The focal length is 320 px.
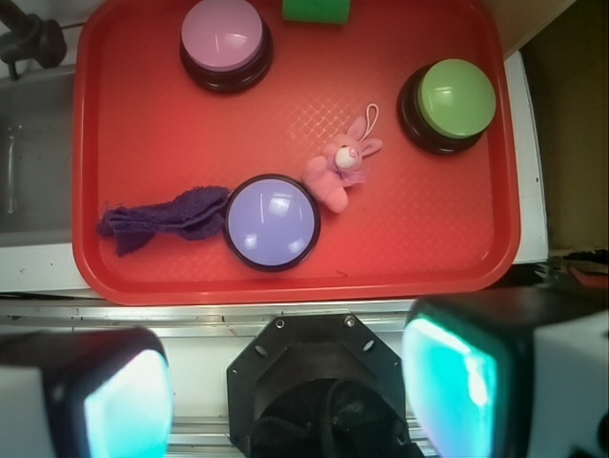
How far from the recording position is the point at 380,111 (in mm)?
293

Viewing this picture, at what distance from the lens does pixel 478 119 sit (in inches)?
10.48

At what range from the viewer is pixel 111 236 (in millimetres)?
276

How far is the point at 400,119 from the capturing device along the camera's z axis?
291 mm

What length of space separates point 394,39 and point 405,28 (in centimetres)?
1.8

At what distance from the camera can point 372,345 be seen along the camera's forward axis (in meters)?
0.268

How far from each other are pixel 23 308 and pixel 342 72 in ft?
1.213

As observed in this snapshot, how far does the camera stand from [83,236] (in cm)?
26.7

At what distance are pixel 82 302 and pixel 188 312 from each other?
0.323 feet

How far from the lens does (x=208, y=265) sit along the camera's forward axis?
0.286 metres

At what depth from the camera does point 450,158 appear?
292 millimetres

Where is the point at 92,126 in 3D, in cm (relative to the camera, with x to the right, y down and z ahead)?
(-18.3, -9.9, 28.1)

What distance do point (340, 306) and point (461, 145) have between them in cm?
18.2

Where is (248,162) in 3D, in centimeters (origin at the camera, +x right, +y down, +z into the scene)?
(-3.8, -6.5, 29.0)

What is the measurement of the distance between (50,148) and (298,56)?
280 mm

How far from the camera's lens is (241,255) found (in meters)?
0.260

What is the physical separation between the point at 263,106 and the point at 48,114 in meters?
0.234

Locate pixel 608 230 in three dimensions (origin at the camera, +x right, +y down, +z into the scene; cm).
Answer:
(27.9, -0.3, 24.5)
